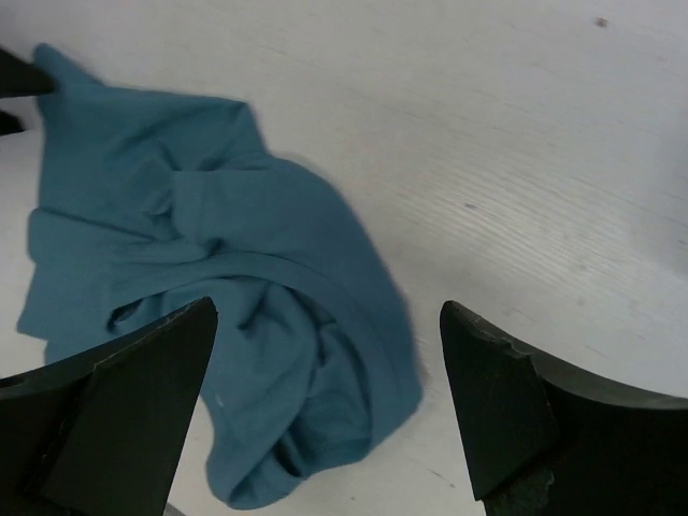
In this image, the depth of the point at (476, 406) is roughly 4.4 in.
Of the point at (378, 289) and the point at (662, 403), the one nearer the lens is the point at (662, 403).
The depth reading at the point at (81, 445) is 3.0 in.
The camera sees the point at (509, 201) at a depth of 11.1 in.
